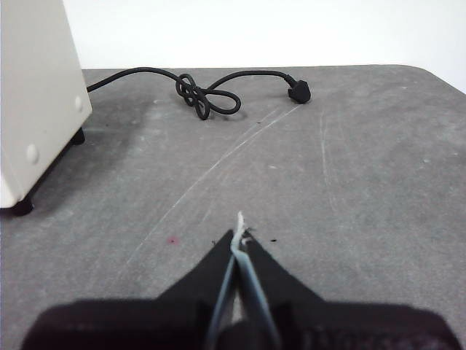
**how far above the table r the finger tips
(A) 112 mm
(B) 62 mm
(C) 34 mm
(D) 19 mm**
A

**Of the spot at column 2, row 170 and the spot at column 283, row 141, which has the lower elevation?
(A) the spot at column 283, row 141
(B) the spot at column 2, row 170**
A

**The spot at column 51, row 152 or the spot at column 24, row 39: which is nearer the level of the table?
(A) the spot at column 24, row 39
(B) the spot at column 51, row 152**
B

